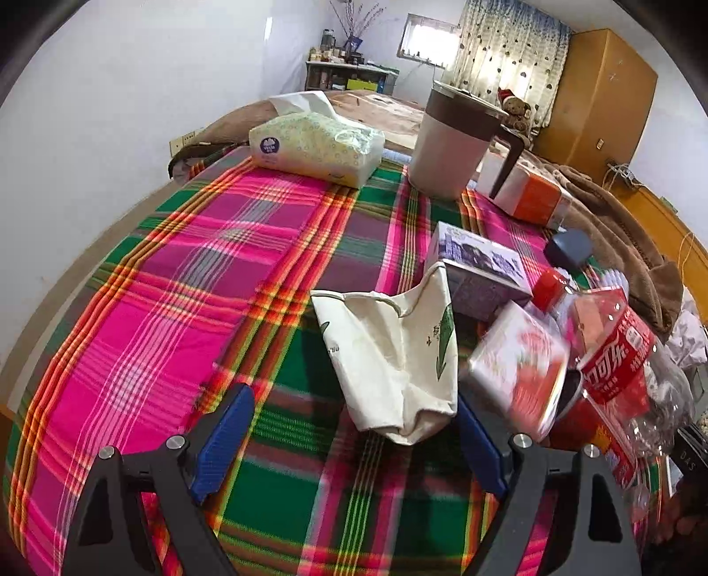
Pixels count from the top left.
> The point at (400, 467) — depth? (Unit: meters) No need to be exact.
0.11 m.
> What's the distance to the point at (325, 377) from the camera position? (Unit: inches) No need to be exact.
5 in.
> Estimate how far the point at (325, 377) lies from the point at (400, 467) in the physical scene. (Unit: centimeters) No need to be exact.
6 cm.
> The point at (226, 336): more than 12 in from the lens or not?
No.
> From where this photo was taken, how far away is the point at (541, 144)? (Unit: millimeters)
1649 mm.
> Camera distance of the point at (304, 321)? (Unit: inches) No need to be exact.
6 in.
